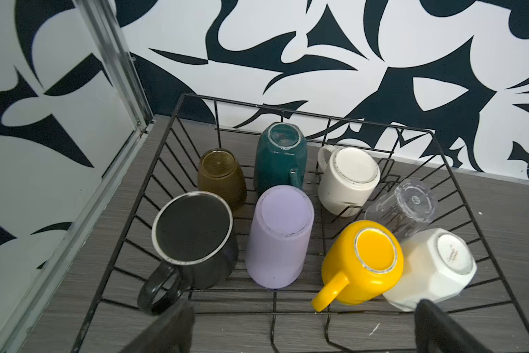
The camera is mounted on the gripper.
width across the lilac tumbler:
6.2 centimeters
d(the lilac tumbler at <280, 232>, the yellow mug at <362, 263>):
9.5 centimeters
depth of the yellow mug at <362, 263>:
24.4 centimeters
